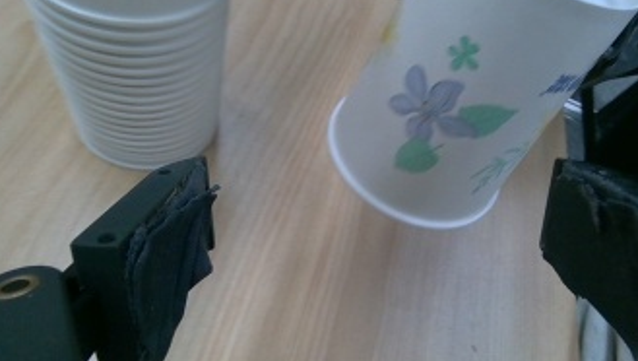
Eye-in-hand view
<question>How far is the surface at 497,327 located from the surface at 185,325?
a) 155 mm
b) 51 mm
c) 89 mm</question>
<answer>a)</answer>
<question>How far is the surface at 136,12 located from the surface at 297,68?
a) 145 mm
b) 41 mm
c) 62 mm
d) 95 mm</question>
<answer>a)</answer>
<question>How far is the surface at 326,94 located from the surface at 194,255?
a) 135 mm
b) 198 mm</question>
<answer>b)</answer>
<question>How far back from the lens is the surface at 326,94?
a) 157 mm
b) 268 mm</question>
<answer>b)</answer>
